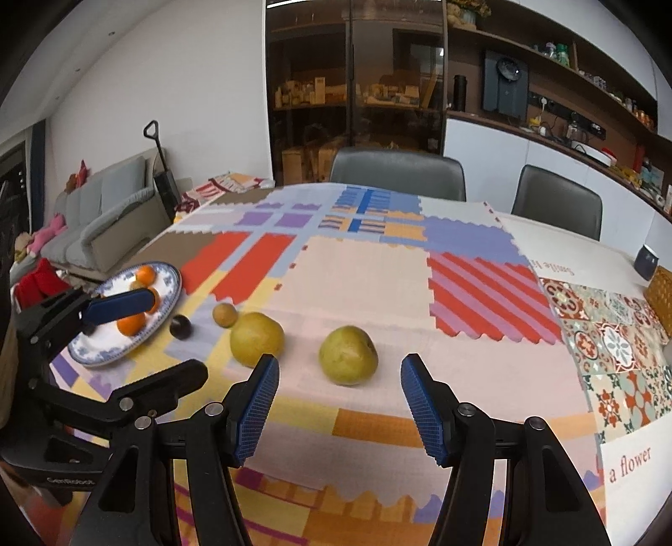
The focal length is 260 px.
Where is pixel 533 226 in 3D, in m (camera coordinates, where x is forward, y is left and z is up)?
(0.500, -0.480, 0.157)

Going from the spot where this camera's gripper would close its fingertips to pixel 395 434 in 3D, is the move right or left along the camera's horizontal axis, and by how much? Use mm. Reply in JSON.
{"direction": "right", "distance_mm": 42}

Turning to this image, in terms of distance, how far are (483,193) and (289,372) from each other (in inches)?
44.37

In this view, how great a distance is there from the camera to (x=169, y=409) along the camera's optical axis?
0.094 metres

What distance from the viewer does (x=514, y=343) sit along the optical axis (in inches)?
9.39

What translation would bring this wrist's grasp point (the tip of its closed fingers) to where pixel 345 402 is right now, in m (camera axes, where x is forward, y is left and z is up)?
(0.072, -0.003, -0.057)

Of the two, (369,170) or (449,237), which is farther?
(369,170)

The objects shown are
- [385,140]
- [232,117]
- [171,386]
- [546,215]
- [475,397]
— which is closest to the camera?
[171,386]

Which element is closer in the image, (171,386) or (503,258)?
(171,386)

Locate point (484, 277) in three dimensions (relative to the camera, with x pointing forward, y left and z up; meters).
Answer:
(0.334, -0.210, 0.018)

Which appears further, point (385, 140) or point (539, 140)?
point (385, 140)

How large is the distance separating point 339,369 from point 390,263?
20.9 cm

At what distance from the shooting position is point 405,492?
0.454 feet

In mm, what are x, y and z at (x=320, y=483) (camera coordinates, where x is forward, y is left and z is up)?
(147, 14, -138)

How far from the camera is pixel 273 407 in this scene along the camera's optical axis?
196mm

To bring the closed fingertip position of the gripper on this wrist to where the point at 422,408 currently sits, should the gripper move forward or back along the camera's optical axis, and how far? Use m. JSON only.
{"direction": "back", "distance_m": 0.042}

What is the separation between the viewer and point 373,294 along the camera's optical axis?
12.13 inches

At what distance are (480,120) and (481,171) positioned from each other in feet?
0.760

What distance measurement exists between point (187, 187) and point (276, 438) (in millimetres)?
2153

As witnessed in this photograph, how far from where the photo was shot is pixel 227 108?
50.56 inches

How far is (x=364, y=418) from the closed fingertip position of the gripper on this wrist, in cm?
9.2

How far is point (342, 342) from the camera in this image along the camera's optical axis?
0.196 m

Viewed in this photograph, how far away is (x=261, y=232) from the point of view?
44.4 cm

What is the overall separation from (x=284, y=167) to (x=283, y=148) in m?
0.111

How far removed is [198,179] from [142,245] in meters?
0.698

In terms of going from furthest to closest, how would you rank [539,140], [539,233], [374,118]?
1. [374,118]
2. [539,140]
3. [539,233]

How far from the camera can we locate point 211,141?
1453 millimetres
